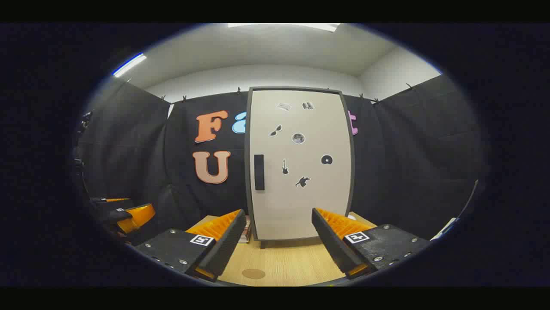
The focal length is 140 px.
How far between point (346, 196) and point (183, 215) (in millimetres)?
1194

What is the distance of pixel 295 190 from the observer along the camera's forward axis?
486 mm

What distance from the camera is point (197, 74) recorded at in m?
1.486

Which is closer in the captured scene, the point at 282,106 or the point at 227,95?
the point at 282,106

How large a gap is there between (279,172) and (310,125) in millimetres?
229

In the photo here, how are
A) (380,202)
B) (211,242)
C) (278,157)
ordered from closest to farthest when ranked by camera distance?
(211,242)
(278,157)
(380,202)

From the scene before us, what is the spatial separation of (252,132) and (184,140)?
2.916 feet

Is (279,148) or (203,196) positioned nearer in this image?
(279,148)

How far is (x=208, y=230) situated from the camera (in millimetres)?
93

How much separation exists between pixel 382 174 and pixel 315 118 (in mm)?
1027

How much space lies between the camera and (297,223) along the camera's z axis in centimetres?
48.8

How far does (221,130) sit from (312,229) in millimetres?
996

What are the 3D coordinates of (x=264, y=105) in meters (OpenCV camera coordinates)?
(-0.045, -0.235, 0.500)

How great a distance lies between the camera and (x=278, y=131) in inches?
19.42

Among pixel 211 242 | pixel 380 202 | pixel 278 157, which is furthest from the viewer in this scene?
pixel 380 202

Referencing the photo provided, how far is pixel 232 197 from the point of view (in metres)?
1.009

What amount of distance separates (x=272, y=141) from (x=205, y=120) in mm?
847

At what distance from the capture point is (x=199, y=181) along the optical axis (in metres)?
1.001

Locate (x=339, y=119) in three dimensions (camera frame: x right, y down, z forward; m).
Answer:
(0.258, -0.179, 0.497)

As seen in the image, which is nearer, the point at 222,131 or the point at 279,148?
the point at 279,148

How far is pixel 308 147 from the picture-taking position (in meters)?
0.491

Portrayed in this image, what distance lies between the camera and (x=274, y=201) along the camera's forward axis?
19.09 inches

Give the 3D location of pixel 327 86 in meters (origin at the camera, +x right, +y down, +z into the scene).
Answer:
(0.727, -1.150, 1.606)
